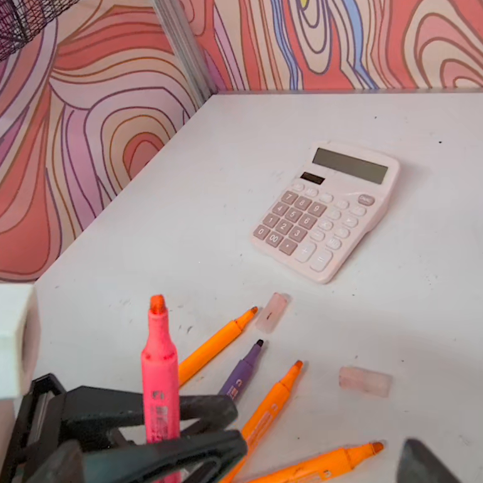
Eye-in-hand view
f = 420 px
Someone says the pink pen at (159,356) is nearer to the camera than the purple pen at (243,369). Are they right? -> Yes.
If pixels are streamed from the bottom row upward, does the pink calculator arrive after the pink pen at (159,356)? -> Yes.
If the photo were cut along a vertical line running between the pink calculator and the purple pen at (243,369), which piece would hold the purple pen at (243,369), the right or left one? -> Left.
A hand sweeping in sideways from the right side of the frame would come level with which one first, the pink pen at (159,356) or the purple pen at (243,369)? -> The purple pen.
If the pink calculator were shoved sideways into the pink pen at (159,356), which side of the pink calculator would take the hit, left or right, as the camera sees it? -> Left.
